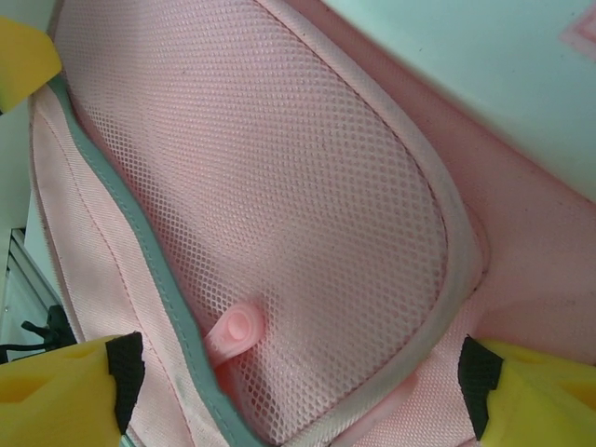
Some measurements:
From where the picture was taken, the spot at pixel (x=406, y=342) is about 0.089 metres away.
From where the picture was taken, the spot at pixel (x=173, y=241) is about 0.127 metres away.
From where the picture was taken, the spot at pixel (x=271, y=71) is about 0.106 metres away.
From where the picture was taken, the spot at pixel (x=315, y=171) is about 0.102 metres away.
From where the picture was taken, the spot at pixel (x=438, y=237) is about 0.086 metres away.
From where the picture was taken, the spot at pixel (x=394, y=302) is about 0.091 metres away.
